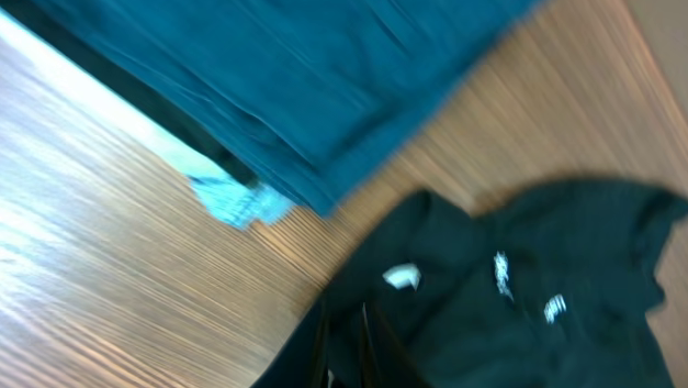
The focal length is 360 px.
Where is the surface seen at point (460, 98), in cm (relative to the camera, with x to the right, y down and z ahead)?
(9.9, -8.1, 30.0)

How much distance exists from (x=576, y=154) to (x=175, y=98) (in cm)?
35.7

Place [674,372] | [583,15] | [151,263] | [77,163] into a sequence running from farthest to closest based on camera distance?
[674,372]
[583,15]
[151,263]
[77,163]

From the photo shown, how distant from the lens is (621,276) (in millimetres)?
383

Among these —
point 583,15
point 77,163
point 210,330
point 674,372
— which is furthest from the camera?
point 674,372

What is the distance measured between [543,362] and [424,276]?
196mm

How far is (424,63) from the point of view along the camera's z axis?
0.19 meters

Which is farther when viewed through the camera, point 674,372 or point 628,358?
point 674,372

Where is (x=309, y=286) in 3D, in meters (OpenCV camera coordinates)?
(-0.027, 0.075, 0.289)

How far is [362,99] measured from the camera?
7.24 inches

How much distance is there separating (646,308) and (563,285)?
0.413 feet

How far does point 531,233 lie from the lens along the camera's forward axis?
0.34 metres

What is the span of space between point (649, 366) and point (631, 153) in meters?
0.28

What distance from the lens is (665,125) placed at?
0.38m

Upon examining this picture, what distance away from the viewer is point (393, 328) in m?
0.31

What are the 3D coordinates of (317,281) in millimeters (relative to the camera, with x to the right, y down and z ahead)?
(-21, 71, 290)

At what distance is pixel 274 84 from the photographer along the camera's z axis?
170 millimetres

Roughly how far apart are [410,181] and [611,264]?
260 millimetres

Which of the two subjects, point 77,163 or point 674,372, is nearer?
point 77,163

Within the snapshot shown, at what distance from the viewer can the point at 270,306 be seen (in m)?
0.28

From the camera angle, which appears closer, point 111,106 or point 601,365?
point 111,106

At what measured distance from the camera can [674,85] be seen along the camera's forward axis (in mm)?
362

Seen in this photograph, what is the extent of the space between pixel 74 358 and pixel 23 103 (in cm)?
17.2
